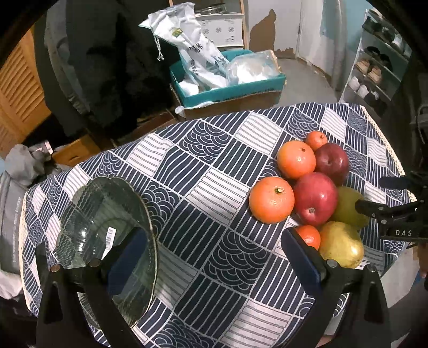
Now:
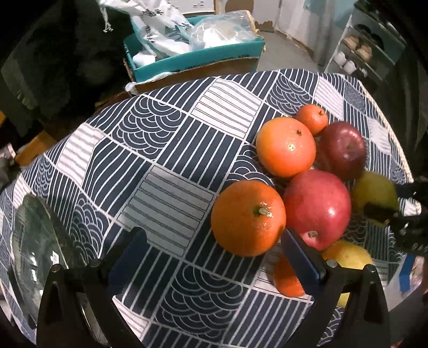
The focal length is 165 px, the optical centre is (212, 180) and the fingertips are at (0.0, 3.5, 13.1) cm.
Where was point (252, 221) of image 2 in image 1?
[274, 196]
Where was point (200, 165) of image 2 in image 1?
[241, 169]
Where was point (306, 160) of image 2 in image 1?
[309, 167]
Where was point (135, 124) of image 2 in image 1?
[196, 139]
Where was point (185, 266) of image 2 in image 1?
[229, 231]
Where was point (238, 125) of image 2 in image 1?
[266, 146]
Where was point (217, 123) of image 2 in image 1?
[252, 143]
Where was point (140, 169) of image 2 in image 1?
[201, 169]
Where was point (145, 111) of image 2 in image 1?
[202, 131]
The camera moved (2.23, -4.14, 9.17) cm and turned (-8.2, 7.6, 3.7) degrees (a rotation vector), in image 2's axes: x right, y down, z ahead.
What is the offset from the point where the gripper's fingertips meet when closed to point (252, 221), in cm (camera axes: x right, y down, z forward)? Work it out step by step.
In image 1: (274, 196)
Lens distortion: small
With the camera's turn undone = (274, 196) rotated by (8.2, -7.6, -3.7) degrees = (250, 169)
Shift in y = 169 - 221 = -52 px
Pixels from centre = 169 - 180 = -11 px
Depth = (focal length · move down - pixels from centre · move ahead) / shift = (165 · (-4.14) - (-11) · 9.17) / (-52) = (-683.1 - (-100.87)) / (-52) = -582.23 / (-52) = 11.2 cm
Right of the camera = (x - centre x) · depth / focal length = (252 - 212) · 11.2 / 165 = 2.7 cm
Down from the camera = (y - centre y) · depth / focal length = (221 - 180) · 11.2 / 165 = 2.8 cm
Offset = (right, down, depth) - fingertips = (2.7, 2.8, 11.2) - (0.0, 3.5, 13.1) = (2.7, -0.7, -1.9) cm
Is that point where the fingertips would close? maybe
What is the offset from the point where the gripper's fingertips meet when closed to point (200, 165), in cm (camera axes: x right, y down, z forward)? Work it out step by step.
In image 1: (241, 169)
Lens distortion: small
With the camera's turn undone = (241, 169) rotated by (8.2, -7.6, -3.7) degrees = (218, 144)
Shift in y = 144 - 165 = -21 px
Pixels from centre = 144 - 180 = -36 px
Depth = (focal length · move down - pixels from centre · move ahead) / shift = (165 · (-4.14) - (-36) · 9.17) / (-21) = (-683.1 - (-330.12)) / (-21) = -352.98 / (-21) = 16.8 cm
Right of the camera = (x - centre x) · depth / focal length = (200 - 212) · 16.8 / 165 = -1.2 cm
Down from the camera = (y - centre y) · depth / focal length = (165 - 180) · 16.8 / 165 = -1.5 cm
Offset = (right, down, depth) - fingertips = (-1.2, -1.5, 16.8) - (0.0, 3.5, 13.1) = (-1.2, -5.0, 3.7) cm
Is that point where the fingertips would close? no
